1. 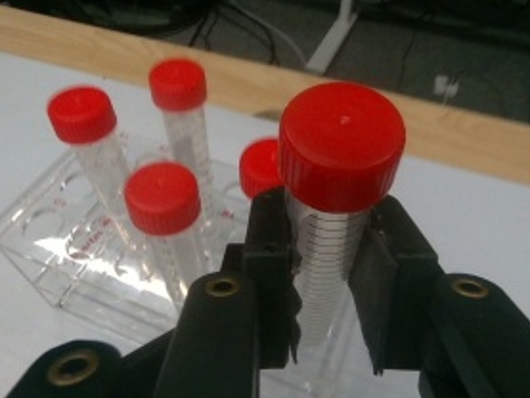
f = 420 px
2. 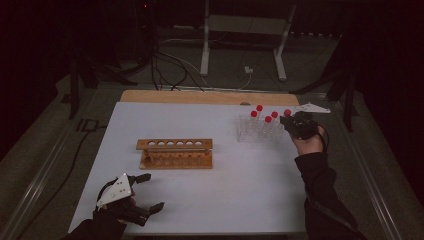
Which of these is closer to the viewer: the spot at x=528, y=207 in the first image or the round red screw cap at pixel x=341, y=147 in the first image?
the round red screw cap at pixel x=341, y=147 in the first image
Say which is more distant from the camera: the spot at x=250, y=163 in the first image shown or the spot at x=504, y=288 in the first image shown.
the spot at x=504, y=288 in the first image shown
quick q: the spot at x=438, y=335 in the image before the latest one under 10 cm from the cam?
yes
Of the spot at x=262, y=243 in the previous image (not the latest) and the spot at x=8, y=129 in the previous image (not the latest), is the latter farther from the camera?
yes
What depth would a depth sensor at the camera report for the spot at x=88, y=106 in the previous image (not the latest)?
14.4 cm
